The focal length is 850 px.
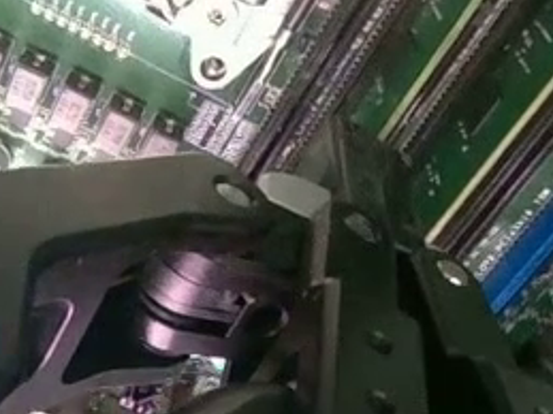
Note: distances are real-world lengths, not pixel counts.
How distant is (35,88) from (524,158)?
0.351ft

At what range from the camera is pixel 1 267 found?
8.3 cm

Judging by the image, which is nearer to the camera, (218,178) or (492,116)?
(218,178)

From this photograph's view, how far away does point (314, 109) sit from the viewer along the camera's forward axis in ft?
0.609

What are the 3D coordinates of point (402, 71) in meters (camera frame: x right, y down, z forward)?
(0.026, -0.028, 0.178)

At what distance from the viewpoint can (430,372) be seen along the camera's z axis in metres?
0.111

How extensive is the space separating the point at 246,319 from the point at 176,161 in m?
0.024

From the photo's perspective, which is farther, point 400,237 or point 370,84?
point 370,84

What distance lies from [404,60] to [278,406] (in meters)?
0.107

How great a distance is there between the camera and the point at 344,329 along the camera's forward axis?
9.6 centimetres

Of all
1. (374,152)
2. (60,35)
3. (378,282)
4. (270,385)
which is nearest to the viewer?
(270,385)

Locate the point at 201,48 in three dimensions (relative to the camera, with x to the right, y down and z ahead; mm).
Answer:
(-16, -33, 178)

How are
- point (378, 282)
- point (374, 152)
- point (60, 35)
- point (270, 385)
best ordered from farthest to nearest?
1. point (60, 35)
2. point (374, 152)
3. point (378, 282)
4. point (270, 385)

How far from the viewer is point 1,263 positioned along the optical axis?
3.30 inches

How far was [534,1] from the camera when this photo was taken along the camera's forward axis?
167 millimetres

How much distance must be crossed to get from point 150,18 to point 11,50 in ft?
0.102

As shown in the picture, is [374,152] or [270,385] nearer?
[270,385]

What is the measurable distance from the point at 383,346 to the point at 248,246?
3.0 centimetres

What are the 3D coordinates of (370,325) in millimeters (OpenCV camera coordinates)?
(11, 14, 99)

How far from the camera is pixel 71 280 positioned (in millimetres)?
98

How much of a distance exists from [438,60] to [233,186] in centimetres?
7.2

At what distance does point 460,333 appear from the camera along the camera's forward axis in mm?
115

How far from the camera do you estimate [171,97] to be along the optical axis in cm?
18.6
